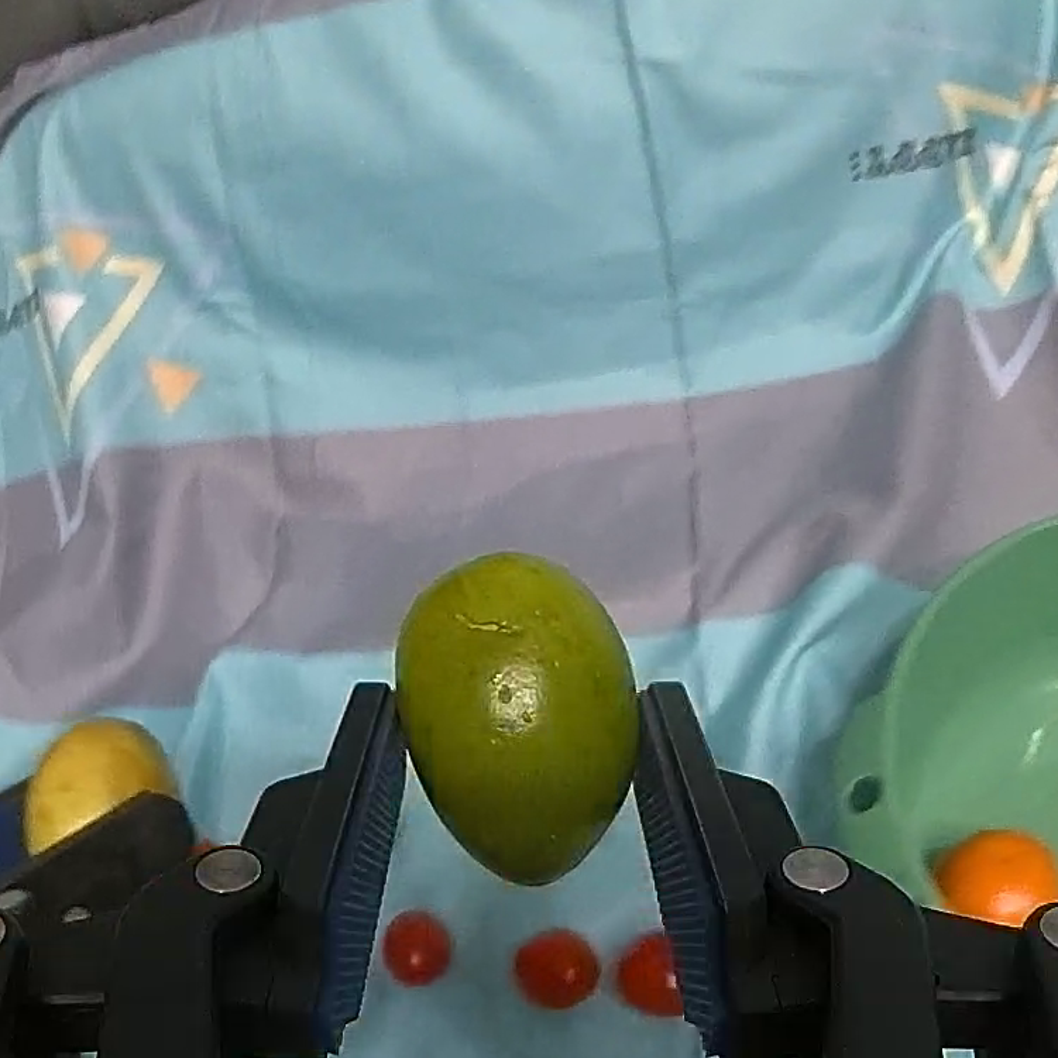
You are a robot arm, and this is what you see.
Question: If a depth cutoff kept only the closer of the green fruit at 512,676 and the red tomato at 560,969, would the green fruit at 512,676 be kept?
Answer: yes

Question: Leaving out the nearer of the red tomato at 560,969 and the green fruit at 512,676 to the camera, is the red tomato at 560,969 the one left?
Answer: yes

Question: Which is safer from a crop that removes the bottom part of the photo, the red tomato at 560,969 or the green fruit at 512,676?
Answer: the green fruit

